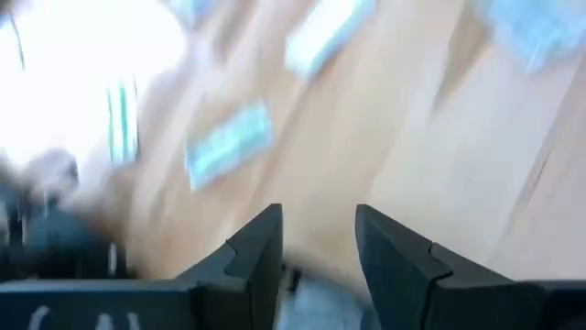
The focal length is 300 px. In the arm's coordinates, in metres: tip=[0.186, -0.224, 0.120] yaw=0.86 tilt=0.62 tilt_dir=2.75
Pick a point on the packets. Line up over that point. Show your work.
Packets: pixel (229, 150)
Going straight down, the gripper lands at: (345, 229)
Offset right in the picture ≈ -0.100 m
Offset up in the picture ≈ 0.071 m
Picture right, in the arm's axes = (cos(yaw), sin(yaw)) = (cos(0.86), sin(0.86)) = (0.652, 0.758)
Picture up, in the arm's axes = (-sin(yaw), cos(yaw)) = (-0.758, 0.652)
Move = offset right * picture right + offset up * picture up = -0.100 * (0.652, 0.758) + 0.071 * (-0.758, 0.652) = (-0.119, -0.030) m
New position = tip + move = (0.186, -0.224) + (-0.119, -0.030) = (0.067, -0.254) m
Distance to move = sqrt((-0.119)^2 + (-0.030)^2) = 0.123 m
Lined up before moving (within 0.02 m)? 0.123 >= 0.02, so no
